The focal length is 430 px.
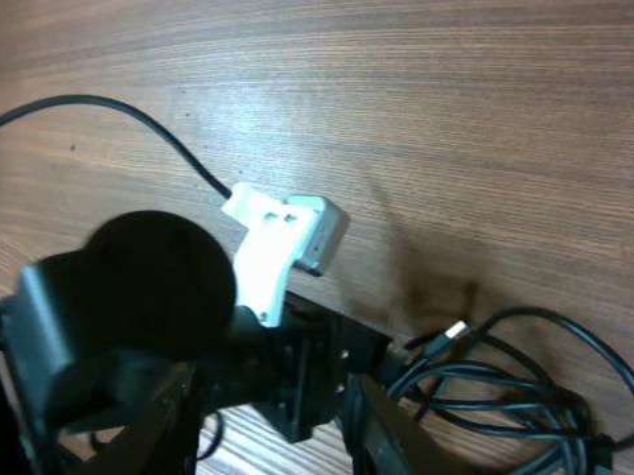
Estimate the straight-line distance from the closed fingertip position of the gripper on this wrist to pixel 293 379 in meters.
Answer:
0.13

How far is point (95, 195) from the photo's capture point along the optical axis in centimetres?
49.2

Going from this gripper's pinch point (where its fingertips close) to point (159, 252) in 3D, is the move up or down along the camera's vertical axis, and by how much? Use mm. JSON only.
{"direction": "up", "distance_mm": 29}

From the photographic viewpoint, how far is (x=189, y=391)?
82 millimetres

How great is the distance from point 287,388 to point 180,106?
33.2 cm

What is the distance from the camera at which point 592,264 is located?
0.29m

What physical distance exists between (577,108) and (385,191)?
0.14 meters

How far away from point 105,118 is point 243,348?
40.0cm

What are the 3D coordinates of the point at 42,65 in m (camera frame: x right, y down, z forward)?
(-0.374, -0.236, 0.548)

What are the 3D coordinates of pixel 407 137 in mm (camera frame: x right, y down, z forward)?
(69, -77, 339)

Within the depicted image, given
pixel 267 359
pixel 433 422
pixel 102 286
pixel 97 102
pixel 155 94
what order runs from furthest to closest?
pixel 97 102, pixel 155 94, pixel 433 422, pixel 267 359, pixel 102 286

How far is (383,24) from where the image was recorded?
13.77 inches

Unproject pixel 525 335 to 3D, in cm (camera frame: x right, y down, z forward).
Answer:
(13.9, 6.6, 30.2)

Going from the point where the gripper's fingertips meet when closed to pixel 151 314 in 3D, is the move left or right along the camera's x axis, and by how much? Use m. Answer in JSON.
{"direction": "left", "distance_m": 0.043}

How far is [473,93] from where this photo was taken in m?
0.32

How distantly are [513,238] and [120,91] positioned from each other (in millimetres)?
437

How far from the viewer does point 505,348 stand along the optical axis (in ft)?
1.00

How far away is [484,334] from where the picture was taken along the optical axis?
31.1 centimetres

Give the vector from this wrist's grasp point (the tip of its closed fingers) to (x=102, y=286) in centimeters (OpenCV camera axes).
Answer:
(-5.8, -1.9, 3.3)

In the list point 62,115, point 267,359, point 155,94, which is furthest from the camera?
point 62,115

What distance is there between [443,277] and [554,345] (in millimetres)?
81

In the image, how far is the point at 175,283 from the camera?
143mm

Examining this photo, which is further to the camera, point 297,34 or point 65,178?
point 65,178

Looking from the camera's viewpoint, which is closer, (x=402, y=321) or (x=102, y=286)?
(x=102, y=286)

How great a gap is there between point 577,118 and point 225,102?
0.29m

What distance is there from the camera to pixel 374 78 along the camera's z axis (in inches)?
13.84

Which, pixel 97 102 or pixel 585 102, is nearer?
pixel 585 102
